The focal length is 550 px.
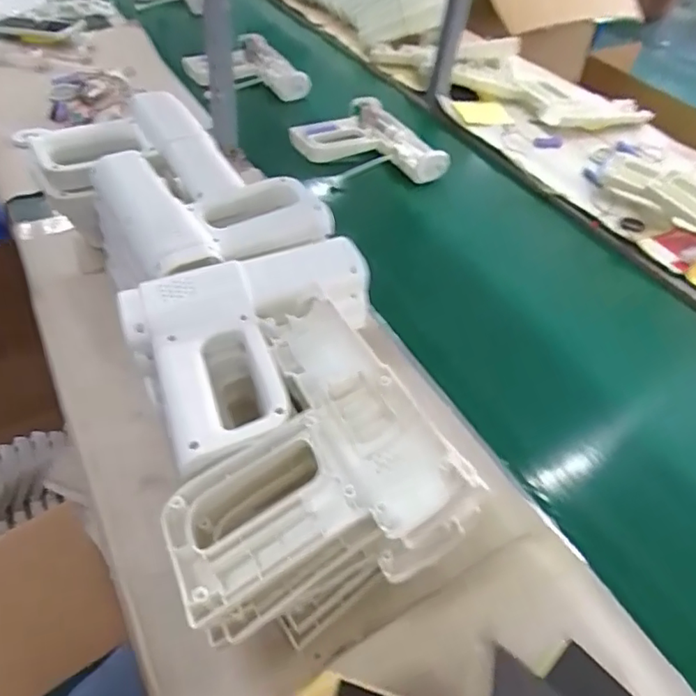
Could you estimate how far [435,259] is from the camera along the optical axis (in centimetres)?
89.1

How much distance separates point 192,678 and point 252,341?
255 millimetres

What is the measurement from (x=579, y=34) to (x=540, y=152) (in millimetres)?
914

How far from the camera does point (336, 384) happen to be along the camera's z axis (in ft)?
1.350

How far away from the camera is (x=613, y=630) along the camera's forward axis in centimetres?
42.6

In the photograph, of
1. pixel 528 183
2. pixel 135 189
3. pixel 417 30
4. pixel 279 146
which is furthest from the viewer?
pixel 417 30

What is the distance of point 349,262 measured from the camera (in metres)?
0.482

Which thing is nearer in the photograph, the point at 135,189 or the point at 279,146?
the point at 135,189

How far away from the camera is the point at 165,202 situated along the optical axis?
1.832 feet

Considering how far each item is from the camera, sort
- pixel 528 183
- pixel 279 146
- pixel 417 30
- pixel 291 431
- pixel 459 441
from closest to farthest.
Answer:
pixel 291 431 → pixel 459 441 → pixel 528 183 → pixel 279 146 → pixel 417 30

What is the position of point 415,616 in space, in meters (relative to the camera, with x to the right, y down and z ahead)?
(0.053, 0.210, 0.429)

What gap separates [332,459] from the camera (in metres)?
0.382

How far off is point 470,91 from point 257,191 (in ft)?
2.293

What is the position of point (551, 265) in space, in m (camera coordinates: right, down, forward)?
(0.319, -0.129, 0.856)

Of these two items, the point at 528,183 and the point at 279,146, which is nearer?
the point at 528,183

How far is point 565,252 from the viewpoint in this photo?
0.847m

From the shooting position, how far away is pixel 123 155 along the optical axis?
1.910ft

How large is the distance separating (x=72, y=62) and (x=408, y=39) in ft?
2.253

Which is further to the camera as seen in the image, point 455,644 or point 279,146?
point 279,146

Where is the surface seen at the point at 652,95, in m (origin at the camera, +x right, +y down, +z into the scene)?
(0.985, -0.816, 1.775)

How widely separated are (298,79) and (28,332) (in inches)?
28.18

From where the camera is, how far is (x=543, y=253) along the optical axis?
0.856m

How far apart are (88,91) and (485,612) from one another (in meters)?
1.014
